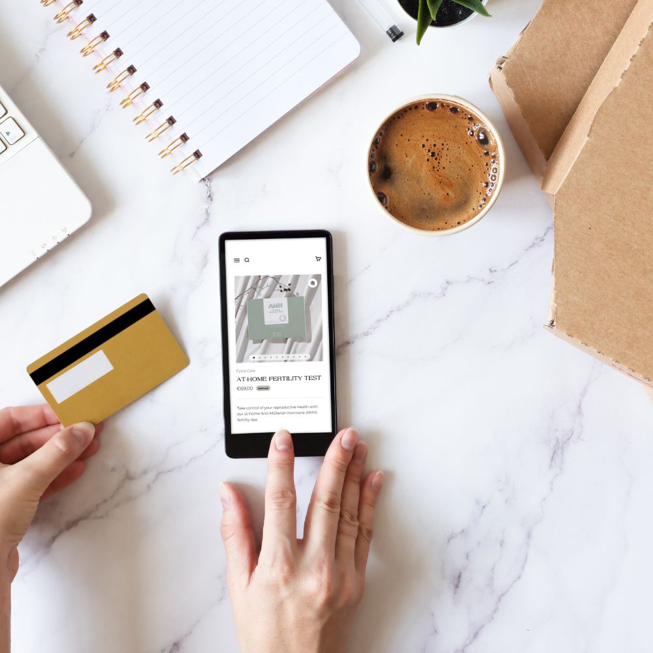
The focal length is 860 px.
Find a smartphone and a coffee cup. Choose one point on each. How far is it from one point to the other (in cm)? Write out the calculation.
Smartphone: pixel (278, 340), depth: about 52.3 cm
Coffee cup: pixel (436, 165), depth: about 48.8 cm
Gap across the image: about 13.6 cm
Depth gap = 52.3 - 48.8 = 3.5 cm
Straight-line distance = sqrt(gap across the image^2 + depth gap^2) = sqrt(13.6^2 + 3.5^2) = 14.0 cm
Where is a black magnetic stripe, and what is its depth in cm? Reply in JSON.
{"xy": [92, 342], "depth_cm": 51.8}
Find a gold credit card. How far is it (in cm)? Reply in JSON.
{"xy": [108, 364], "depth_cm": 51.8}
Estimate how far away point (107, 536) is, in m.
0.527
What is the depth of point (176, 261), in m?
0.524
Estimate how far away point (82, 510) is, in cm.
52.9
